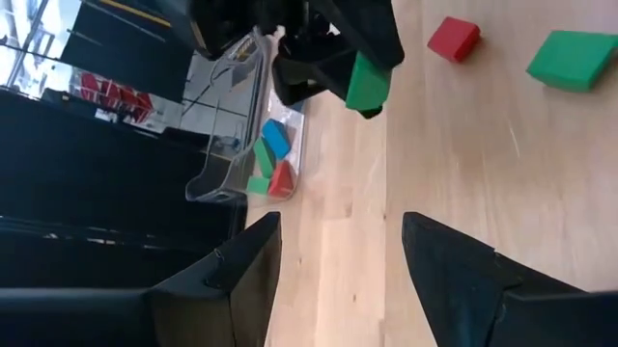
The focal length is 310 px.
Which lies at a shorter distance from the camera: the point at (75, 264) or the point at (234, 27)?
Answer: point at (234, 27)
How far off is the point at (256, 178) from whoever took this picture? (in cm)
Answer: 50.4
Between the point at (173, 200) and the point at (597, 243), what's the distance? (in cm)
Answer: 192.3
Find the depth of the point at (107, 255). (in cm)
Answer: 140.7
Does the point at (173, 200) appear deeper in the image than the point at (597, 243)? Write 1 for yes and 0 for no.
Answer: 1
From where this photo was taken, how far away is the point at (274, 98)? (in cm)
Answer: 56.7
